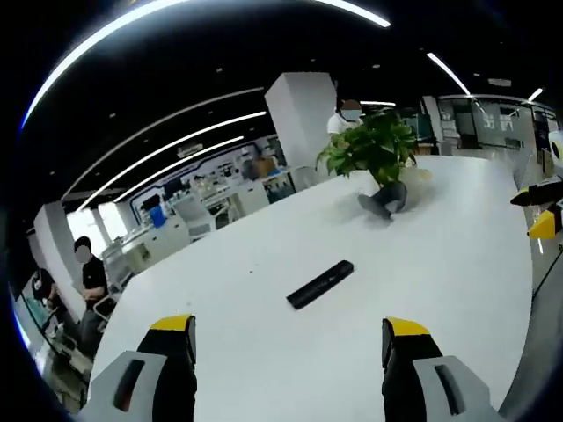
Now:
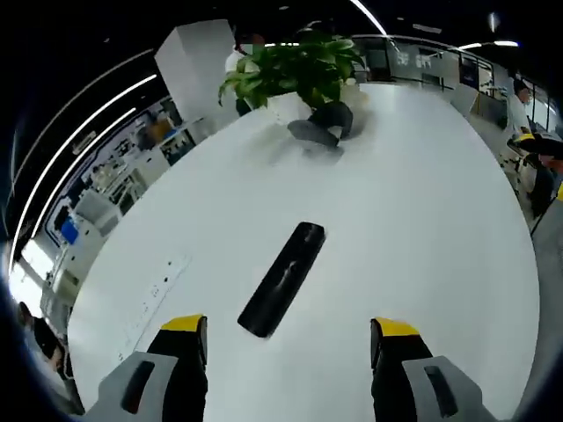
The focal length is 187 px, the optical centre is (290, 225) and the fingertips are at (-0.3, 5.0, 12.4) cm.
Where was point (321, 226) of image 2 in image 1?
[353, 265]
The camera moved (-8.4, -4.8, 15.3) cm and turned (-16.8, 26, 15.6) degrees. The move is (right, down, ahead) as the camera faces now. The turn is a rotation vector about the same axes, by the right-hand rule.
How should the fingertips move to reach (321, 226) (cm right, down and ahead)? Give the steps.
Match in image 1: (353, 265)
Lens distortion: too large to triangulate
Depth ~ 24.2 cm
Right of the camera = (x - centre x) * depth / focal length = (321 - 290) * 24.2 / 187 = 4.0 cm
Down from the camera = (y - centre y) * depth / focal length = (226 - 225) * 24.2 / 187 = 0.1 cm
From the fingertips = (right, down, depth) - fingertips = (4.0, 0.1, 24.2) - (-0.3, 5.0, 12.4) = (4.3, -4.9, 11.8) cm
Would the fingertips close on that exact spot? no
